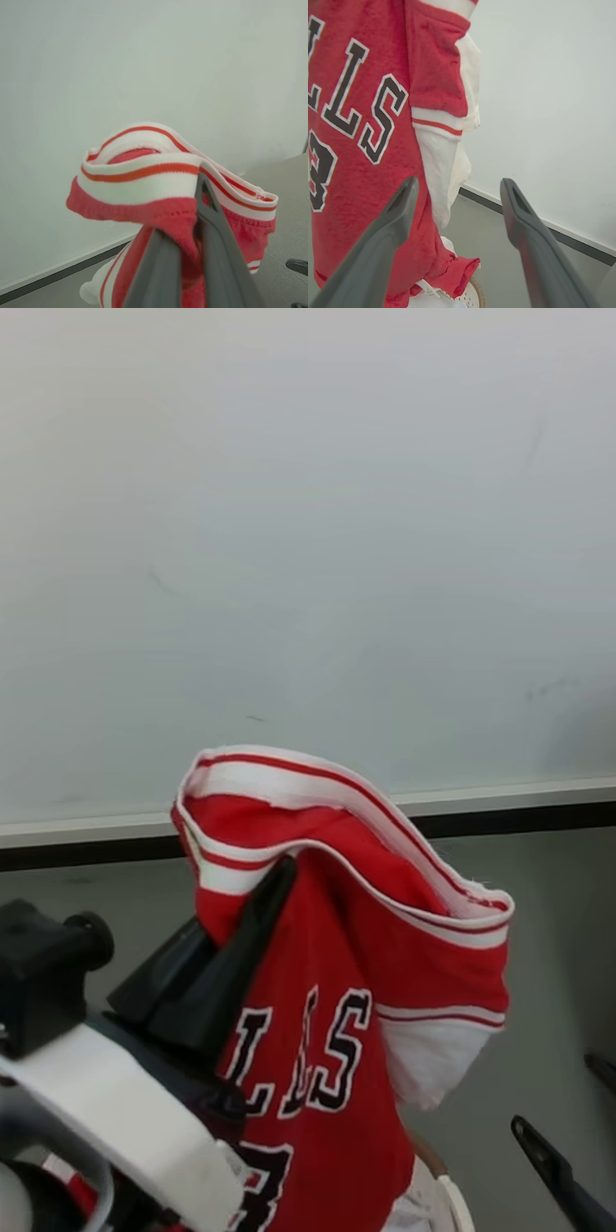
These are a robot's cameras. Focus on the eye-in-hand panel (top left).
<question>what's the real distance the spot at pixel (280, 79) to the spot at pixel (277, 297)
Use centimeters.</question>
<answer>approx. 103.5 centimeters</answer>
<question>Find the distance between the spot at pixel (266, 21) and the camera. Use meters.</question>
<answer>approx. 0.847 meters</answer>
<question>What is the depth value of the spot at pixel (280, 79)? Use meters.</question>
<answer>approx. 1.027 meters</answer>
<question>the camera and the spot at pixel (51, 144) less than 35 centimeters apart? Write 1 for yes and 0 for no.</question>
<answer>0</answer>
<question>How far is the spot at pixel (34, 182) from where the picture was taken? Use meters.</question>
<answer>approx. 0.614 meters</answer>
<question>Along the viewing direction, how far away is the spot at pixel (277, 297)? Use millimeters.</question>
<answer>approx. 396 millimeters</answer>
